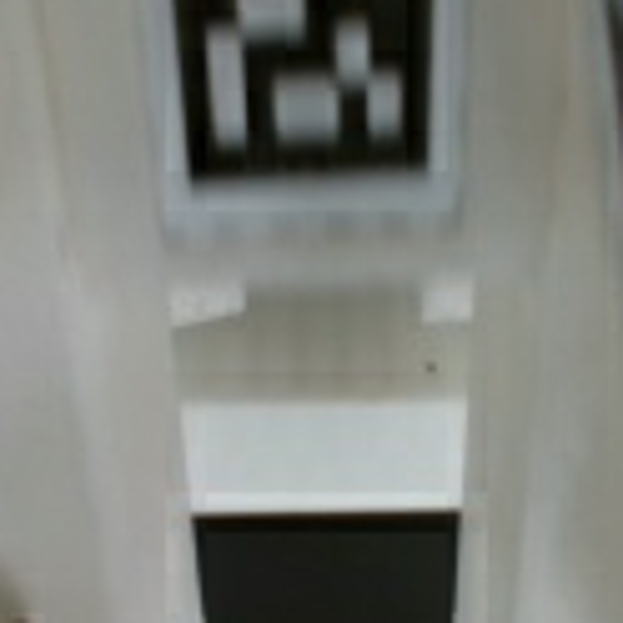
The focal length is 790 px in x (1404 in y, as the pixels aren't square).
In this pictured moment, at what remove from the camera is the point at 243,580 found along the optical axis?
22.8 centimetres

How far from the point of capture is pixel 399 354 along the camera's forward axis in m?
0.180

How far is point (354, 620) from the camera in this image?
23.6 centimetres

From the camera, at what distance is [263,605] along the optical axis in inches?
9.15

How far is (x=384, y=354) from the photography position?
0.587 feet
